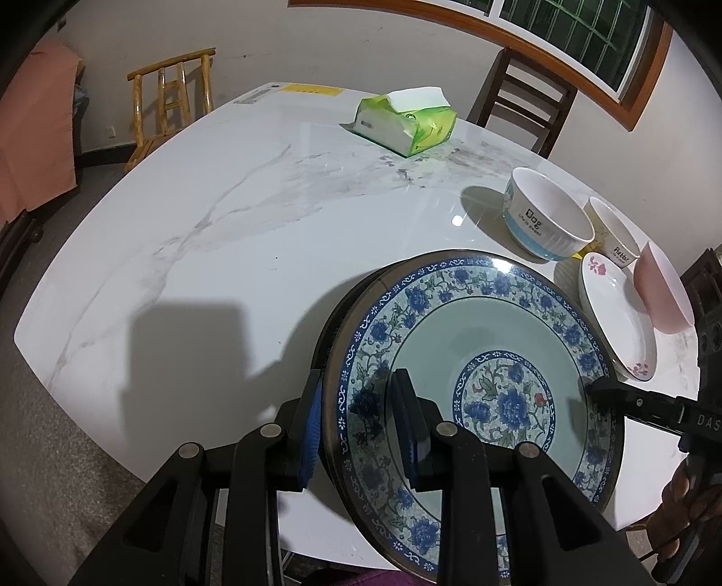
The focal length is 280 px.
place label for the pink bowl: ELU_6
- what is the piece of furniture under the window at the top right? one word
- chair
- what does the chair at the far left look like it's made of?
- it looks like it's made of light-coloured wood or bamboo.
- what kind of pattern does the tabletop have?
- it's white with grey marble-like veins.
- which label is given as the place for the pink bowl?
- ELU_6
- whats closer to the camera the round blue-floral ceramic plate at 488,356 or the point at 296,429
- the point at 296,429
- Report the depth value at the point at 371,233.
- 0.238 m
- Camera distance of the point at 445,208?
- 0.277 m
